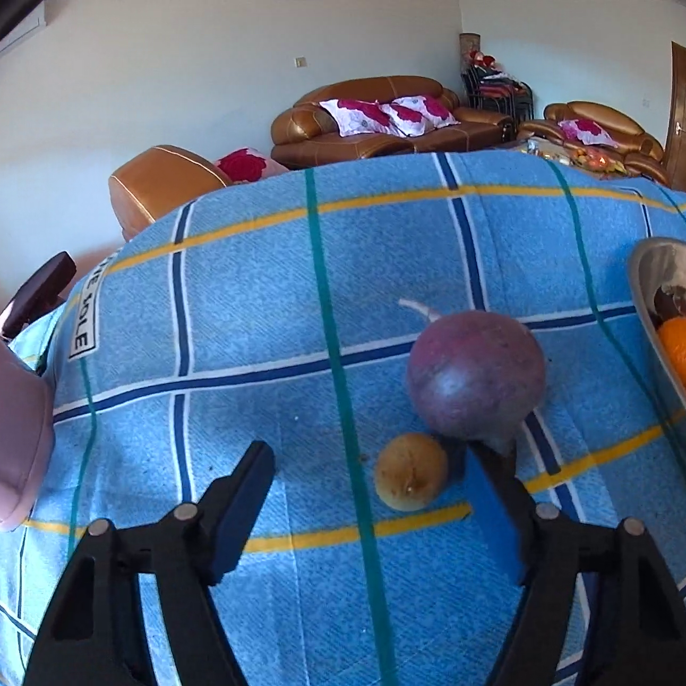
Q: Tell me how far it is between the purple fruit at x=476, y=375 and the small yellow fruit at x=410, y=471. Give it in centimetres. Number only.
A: 3.7
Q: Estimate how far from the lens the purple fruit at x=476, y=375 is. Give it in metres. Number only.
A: 0.096
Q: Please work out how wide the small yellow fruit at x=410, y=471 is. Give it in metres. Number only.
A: 0.028
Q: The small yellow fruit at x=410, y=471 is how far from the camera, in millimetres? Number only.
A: 101
